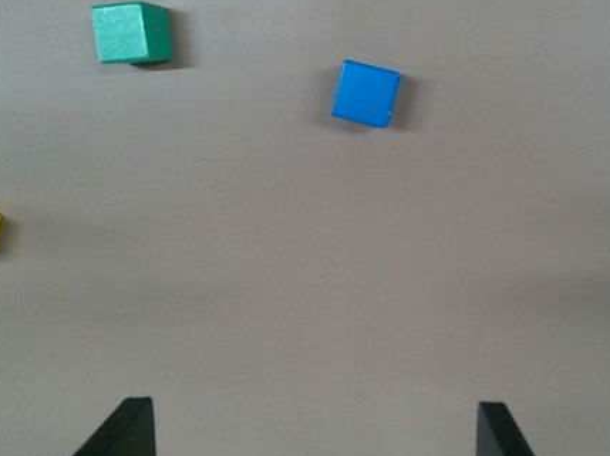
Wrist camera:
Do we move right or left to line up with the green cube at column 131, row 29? left
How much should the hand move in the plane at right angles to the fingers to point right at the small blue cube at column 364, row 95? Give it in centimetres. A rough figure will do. 2 centimetres to the right, 13 centimetres up
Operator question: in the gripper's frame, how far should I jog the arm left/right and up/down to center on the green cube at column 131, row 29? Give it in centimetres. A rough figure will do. 19 centimetres to the left, 19 centimetres up
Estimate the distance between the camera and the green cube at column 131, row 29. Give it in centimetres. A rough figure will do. 49 centimetres
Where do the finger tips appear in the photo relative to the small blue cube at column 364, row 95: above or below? below
